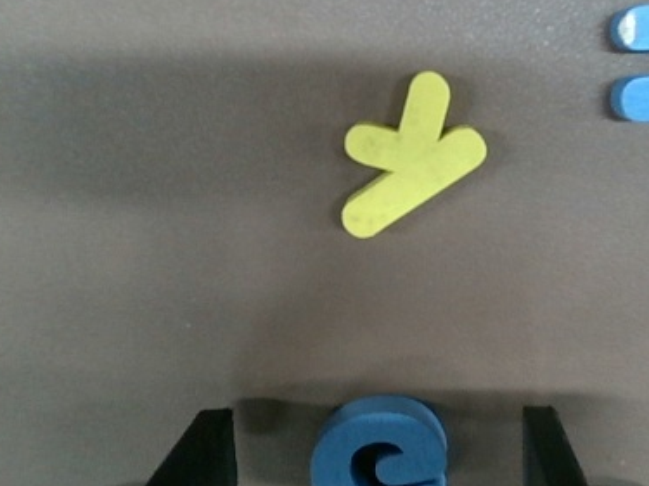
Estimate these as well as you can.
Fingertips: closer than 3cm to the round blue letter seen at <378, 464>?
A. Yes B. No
A.
